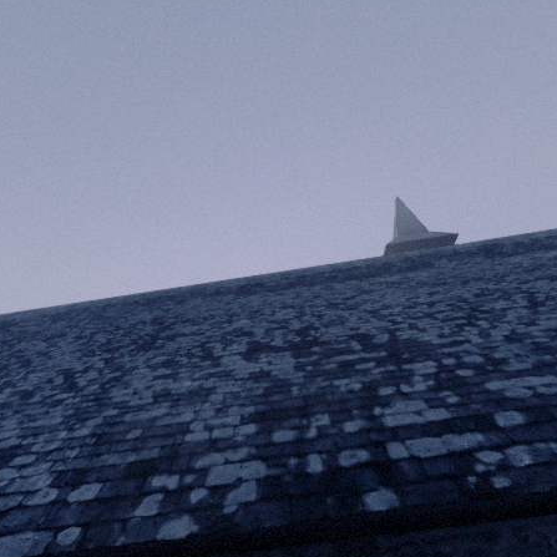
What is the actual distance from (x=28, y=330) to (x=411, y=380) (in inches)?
410

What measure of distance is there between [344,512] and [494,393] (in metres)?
2.66

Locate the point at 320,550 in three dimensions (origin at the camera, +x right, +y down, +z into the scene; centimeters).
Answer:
(41, 264, 365)

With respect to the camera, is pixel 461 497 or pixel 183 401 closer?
pixel 461 497

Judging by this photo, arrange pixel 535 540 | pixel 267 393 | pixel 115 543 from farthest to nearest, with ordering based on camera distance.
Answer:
pixel 267 393
pixel 115 543
pixel 535 540

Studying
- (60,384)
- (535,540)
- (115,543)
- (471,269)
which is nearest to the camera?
(535,540)

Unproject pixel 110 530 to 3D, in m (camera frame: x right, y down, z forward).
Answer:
(-1.71, 2.59, 3.94)

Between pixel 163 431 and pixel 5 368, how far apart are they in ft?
17.3

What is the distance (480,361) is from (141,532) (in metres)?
4.97

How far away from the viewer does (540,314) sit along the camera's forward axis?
708cm

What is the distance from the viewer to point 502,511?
11.2ft

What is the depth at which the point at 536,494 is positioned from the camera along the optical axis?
3.45 metres

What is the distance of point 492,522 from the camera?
11.7 feet

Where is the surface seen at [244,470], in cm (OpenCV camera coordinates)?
(-38, 223, 444)

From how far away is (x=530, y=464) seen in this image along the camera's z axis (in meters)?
3.80

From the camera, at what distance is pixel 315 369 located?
6367 millimetres

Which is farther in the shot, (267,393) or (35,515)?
(267,393)

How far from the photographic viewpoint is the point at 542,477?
362 cm

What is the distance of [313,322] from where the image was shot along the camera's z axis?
8461mm

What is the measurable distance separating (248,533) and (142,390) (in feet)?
11.9

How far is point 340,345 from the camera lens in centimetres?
710

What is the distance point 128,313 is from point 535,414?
32.6 feet
